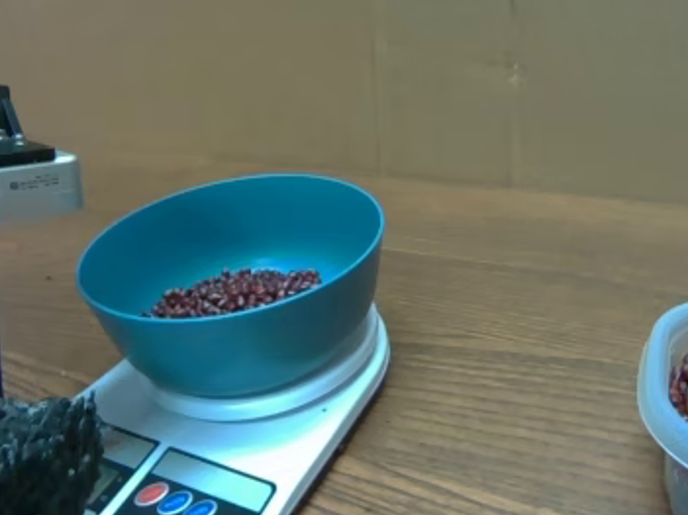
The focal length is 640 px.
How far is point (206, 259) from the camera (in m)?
0.425
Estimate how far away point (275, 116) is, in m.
0.739
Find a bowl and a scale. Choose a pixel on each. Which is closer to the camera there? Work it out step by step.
Bowl: pixel (283, 222), depth ~ 43.4 cm
Scale: pixel (216, 465), depth ~ 30.9 cm
Comparison: 30.9 < 43.4
Answer: scale
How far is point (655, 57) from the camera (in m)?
0.563
